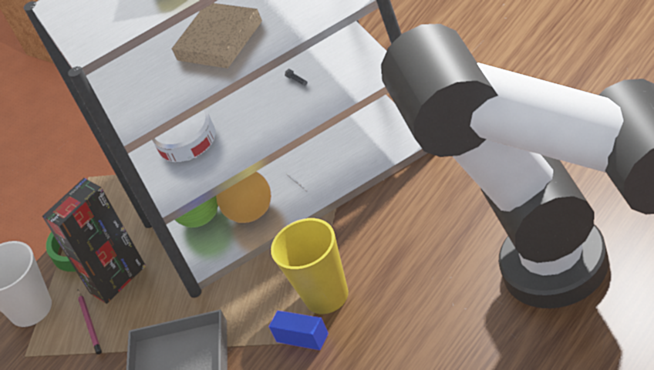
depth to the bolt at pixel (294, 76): 2.17 m
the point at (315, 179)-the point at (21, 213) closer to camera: the point at (315, 179)
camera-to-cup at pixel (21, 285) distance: 2.15 m
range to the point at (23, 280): 2.15 m
